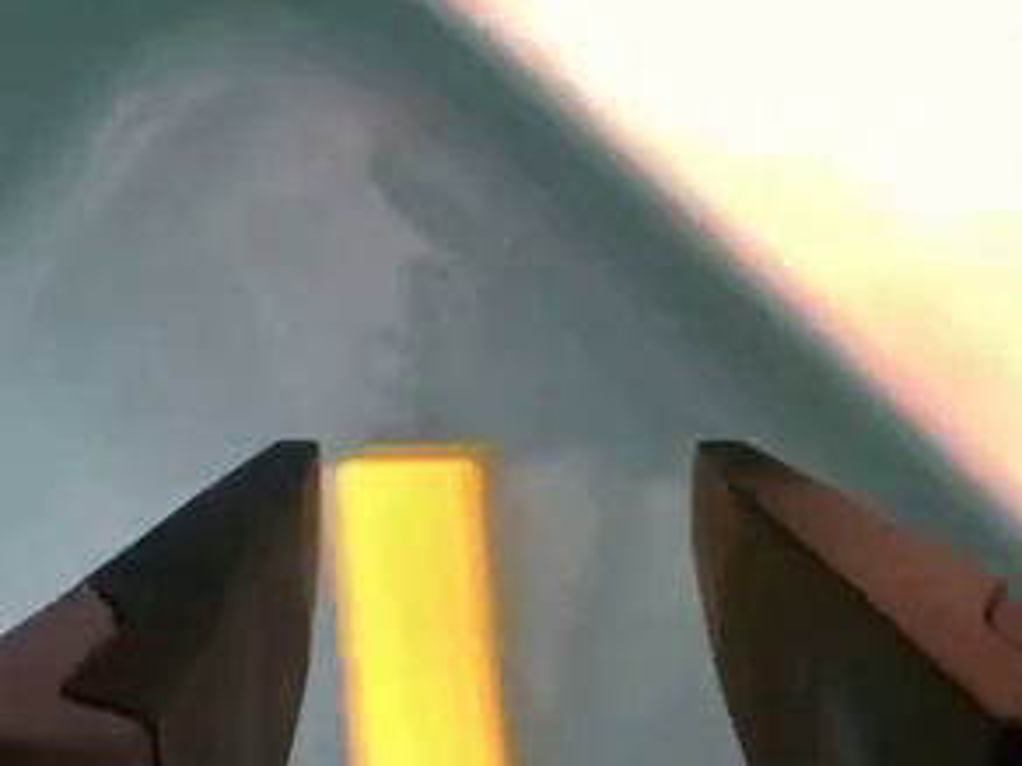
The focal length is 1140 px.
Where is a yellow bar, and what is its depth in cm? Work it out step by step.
Position in the image: (428, 757)
Endpoints: (344, 672), (494, 660)
Span in pixels = √((494 - 344)² + (672 - 660)²) = 150 px
Actual span ≈ 2.5 cm
Depth = focal length · actual span / span in pixels = 1140 · 2.5 / 150 = 19.0 cm
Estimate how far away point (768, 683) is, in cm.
8.7
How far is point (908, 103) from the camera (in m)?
0.18
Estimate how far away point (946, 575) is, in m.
0.07
